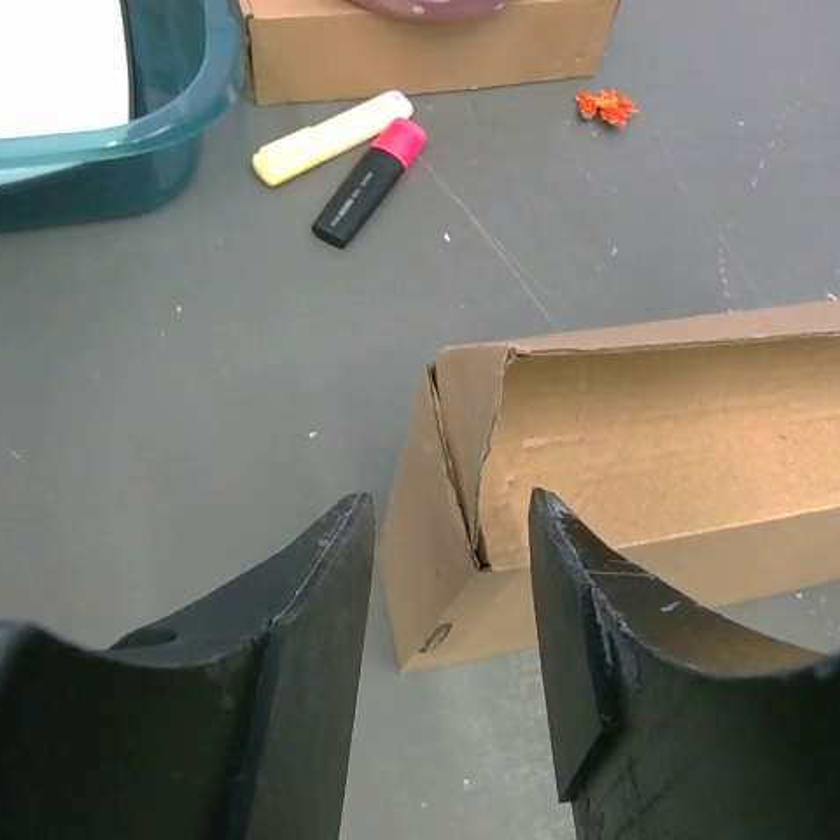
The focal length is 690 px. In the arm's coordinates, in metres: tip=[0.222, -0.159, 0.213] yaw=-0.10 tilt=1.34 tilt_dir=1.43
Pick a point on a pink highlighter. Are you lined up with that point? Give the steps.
Pink highlighter: at (398, 144)
Going straight down, the gripper lands at: (374, 647)
Gap right in the picture ≈ -0.004 m
Gap up in the picture ≈ 0.306 m
Picture right, in the arm's axes = (cos(yaw), sin(yaw)) = (cos(-0.10), sin(-0.10)) = (0.995, -0.100)
Picture up, in the arm's axes = (-sin(yaw), cos(yaw)) = (0.100, 0.995)
Move = gap right × picture right + gap up × picture up = -0.004 × (0.995, -0.100) + 0.306 × (0.100, 0.995) = (0.027, 0.305) m
Target = tip + move = (0.222, -0.159) + (0.027, 0.305) = (0.249, 0.146) m
Distance to move = √(0.027² + 0.305²) = 0.306 m
Lined up (within 0.02 m)? 0.306 ≥ 0.02, so no
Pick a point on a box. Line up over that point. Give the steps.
Box: at (760, 454)
Going straight down, the gripper lands at: (374, 647)
Gap right in the picture ≈ 0.093 m
Gap up in the picture ≈ 0.028 m
Picture right, in the arm's axes = (cos(yaw), sin(yaw)) = (cos(-0.10), sin(-0.10)) = (0.995, -0.100)
Picture up, in the arm's axes = (-sin(yaw), cos(yaw)) = (0.100, 0.995)
Move = gap right × picture right + gap up × picture up = 0.093 × (0.995, -0.100) + 0.028 × (0.100, 0.995) = (0.095, 0.019) m
Target = tip + move = (0.222, -0.159) + (0.095, 0.019) = (0.317, -0.140) m
Distance to move = √(0.095² + 0.019²) = 0.097 m
Lined up before moving (within 0.02 m)? 0.097 ≥ 0.02, so no
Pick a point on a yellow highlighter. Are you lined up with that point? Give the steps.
Yellow highlighter: at (298, 153)
Going straight down, the gripper lands at: (374, 647)
Gap right in the picture ≈ -0.065 m
Gap up in the picture ≈ 0.290 m
Picture right, in the arm's axes = (cos(yaw), sin(yaw)) = (cos(-0.10), sin(-0.10)) = (0.995, -0.100)
Picture up, in the arm's axes = (-sin(yaw), cos(yaw)) = (0.100, 0.995)
Move = gap right × picture right + gap up × picture up = -0.065 × (0.995, -0.100) + 0.290 × (0.100, 0.995) = (-0.036, 0.295) m
Target = tip + move = (0.222, -0.159) + (-0.036, 0.295) = (0.186, 0.136) m
Distance to move = √((-0.036)² + 0.295²) = 0.297 m
Lined up (within 0.02 m)? 0.297 ≥ 0.02, so no
